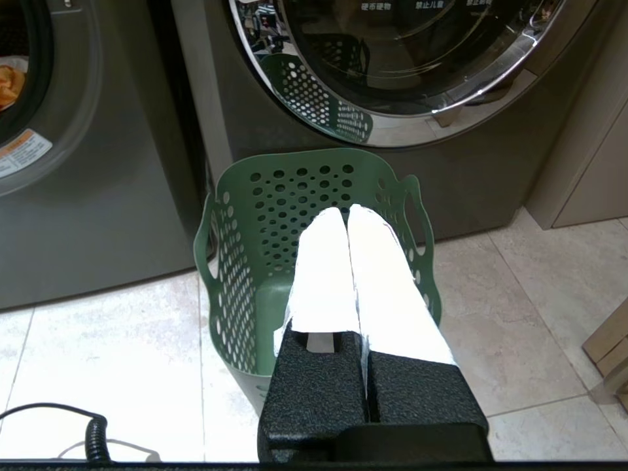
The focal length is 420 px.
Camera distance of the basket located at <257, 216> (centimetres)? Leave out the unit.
75.6

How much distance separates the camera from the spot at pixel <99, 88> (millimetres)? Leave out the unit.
586

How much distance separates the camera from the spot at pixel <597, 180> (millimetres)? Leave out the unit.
884

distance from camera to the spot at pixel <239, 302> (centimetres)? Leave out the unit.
70.7

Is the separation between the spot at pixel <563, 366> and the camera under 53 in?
Yes.

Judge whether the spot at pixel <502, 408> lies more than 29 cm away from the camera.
Yes.

